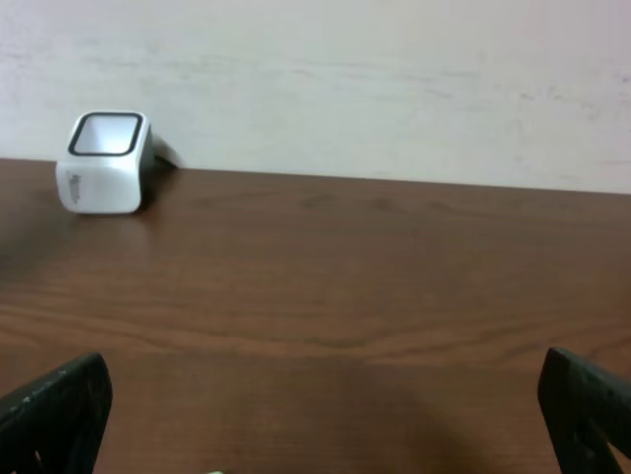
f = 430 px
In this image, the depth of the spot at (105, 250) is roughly 43 centimetres.
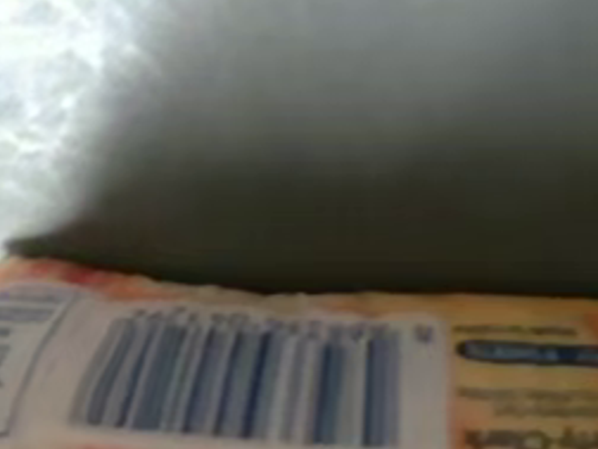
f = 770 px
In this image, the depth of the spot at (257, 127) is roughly 7 centimetres.
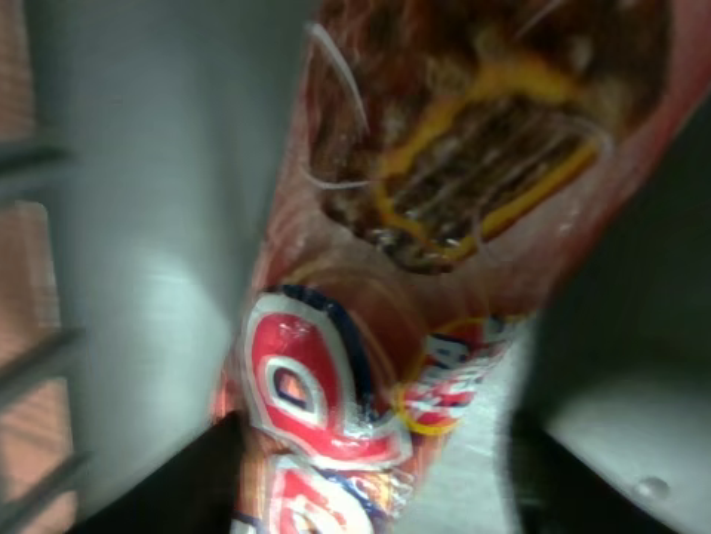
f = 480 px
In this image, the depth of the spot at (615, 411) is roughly 8 centimetres.
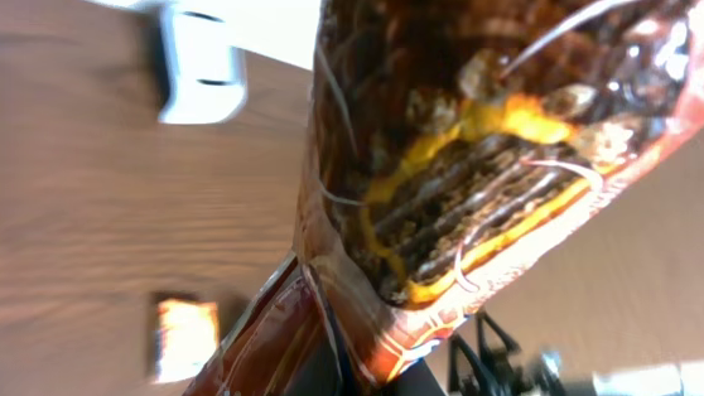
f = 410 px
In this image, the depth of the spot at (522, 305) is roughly 106 centimetres.
